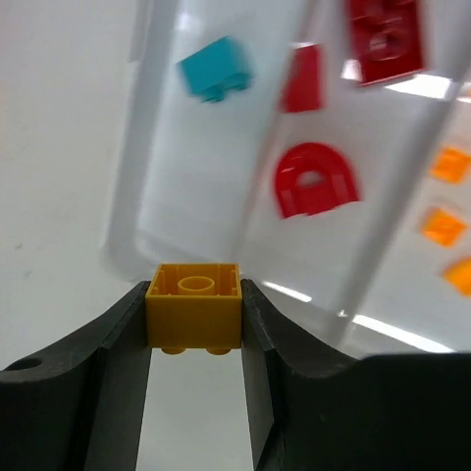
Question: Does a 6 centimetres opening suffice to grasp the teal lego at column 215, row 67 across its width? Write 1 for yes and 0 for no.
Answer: 1

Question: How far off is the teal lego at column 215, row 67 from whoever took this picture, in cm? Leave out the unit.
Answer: 20.2

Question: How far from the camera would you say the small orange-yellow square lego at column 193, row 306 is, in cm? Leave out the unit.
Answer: 12.5

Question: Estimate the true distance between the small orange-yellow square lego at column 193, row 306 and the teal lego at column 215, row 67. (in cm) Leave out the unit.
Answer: 13.5

